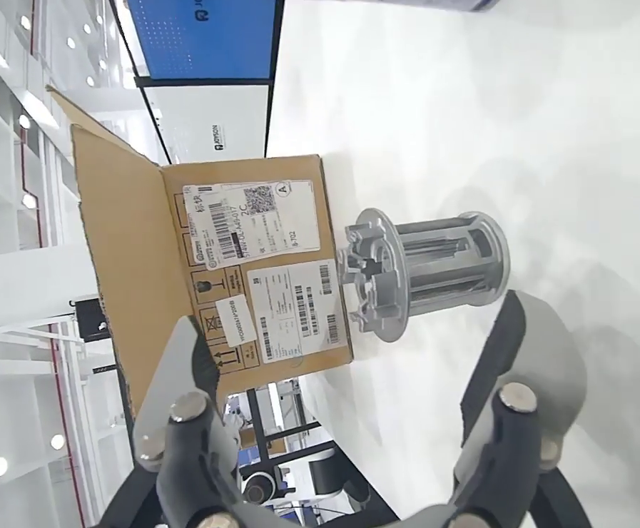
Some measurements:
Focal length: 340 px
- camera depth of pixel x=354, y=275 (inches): 6.6
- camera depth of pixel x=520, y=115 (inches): 4.9
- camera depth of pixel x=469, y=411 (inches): 3.2
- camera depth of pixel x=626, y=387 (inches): 3.7
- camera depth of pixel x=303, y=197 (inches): 14.8
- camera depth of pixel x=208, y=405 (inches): 3.2
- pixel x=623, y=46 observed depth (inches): 3.3
